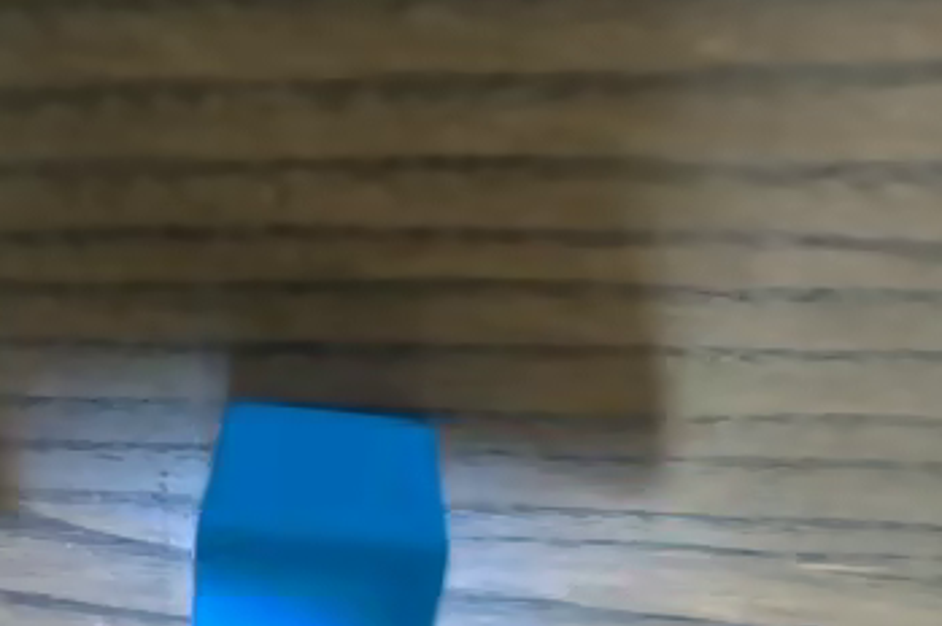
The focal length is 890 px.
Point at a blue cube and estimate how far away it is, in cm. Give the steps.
Location: (325, 524)
Edge pixels: (195, 552), (442, 574)
Span in the image = √((442 - 195)² + (574 - 552)²) = 248 px
Actual span ≈ 2.5 cm
Depth = focal length × actual span / span in the image = 890 × 2.5 / 248 = 9.0 cm
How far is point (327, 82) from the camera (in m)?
0.095
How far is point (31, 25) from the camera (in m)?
0.092
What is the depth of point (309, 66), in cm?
9.4
